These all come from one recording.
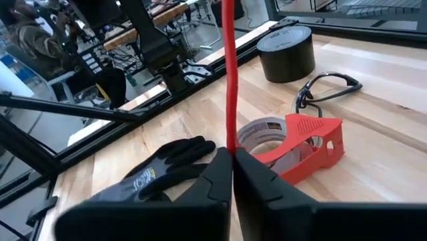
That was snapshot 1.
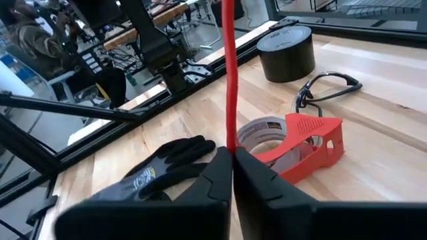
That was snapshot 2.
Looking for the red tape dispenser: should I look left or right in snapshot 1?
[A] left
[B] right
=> B
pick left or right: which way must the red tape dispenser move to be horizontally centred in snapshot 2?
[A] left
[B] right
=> A
